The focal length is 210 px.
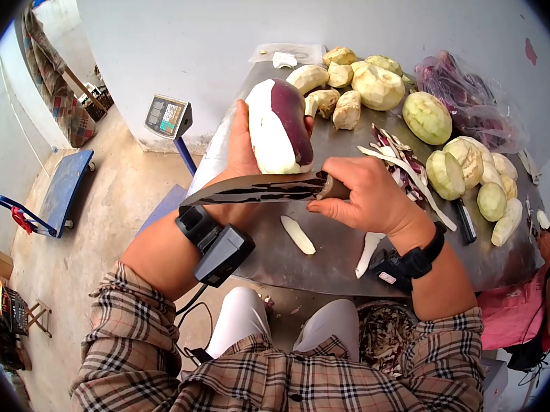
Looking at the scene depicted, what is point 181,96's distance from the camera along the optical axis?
0.93 meters

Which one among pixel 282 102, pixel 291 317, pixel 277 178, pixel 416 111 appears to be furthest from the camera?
pixel 291 317

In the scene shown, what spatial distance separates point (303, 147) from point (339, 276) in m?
0.18

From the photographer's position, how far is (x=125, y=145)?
56.72 inches

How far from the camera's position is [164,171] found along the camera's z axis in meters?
1.37

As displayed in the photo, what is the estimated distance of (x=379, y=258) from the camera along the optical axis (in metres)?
0.25

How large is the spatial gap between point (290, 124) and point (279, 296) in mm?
935

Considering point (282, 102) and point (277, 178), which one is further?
point (282, 102)

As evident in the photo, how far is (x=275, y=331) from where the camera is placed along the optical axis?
2.974 ft

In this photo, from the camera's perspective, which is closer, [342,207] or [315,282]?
[342,207]

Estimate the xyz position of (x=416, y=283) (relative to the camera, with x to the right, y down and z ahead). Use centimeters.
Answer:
(17.4, 9.6, 20.4)

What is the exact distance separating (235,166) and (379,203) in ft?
0.53

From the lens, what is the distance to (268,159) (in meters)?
0.20

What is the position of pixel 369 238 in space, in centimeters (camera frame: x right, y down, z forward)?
(13.9, 4.7, 28.4)

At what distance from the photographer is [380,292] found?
25.6 centimetres

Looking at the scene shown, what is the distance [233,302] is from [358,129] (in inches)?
21.82

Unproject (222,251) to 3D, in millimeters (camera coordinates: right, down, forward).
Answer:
(-52, 45, 199)

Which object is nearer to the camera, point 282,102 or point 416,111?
point 282,102

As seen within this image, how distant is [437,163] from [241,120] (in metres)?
0.35

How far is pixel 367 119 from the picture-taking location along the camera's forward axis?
0.42 meters

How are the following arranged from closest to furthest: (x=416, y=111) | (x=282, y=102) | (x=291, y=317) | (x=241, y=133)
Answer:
(x=282, y=102)
(x=241, y=133)
(x=416, y=111)
(x=291, y=317)

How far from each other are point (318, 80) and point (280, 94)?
27.6 cm

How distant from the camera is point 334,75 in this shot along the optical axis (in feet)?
1.42
